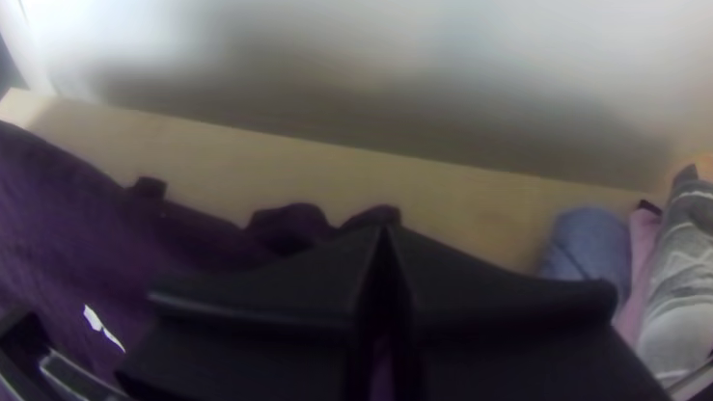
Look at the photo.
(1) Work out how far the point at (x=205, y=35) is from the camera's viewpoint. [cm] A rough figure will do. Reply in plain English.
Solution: The point at (x=205, y=35) has a depth from the camera of 42 centimetres.
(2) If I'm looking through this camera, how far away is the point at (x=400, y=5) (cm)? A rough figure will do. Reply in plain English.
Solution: The point at (x=400, y=5) is at a depth of 31 centimetres.
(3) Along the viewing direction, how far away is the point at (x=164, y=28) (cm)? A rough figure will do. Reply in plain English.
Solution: Relative to the camera, the point at (x=164, y=28) sits at a depth of 42 centimetres.
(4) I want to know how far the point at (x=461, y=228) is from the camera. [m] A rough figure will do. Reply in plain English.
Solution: In this image, the depth of the point at (x=461, y=228) is roughly 0.20 metres.
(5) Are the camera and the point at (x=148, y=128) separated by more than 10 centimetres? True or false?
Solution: true
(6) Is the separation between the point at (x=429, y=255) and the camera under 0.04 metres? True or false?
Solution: false
